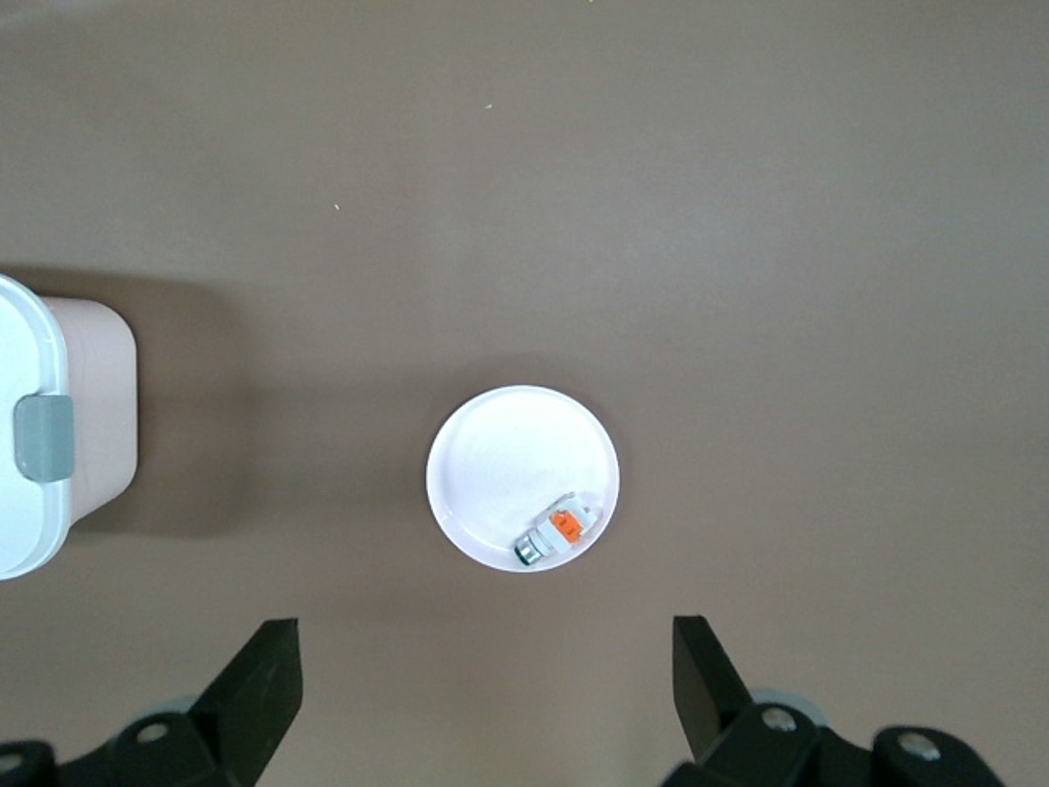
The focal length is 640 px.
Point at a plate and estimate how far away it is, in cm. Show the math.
Location: (522, 446)
Endpoints: (426, 478), (618, 478)
Apparent span = 618 - 426 = 192 px
Physical span ≈ 18.5 cm
Distance = focal length · physical span / apparent span = 640 · 18.5 / 192 = 61.7 cm
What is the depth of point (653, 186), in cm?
58.1
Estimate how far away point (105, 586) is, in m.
0.649
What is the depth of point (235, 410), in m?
0.620
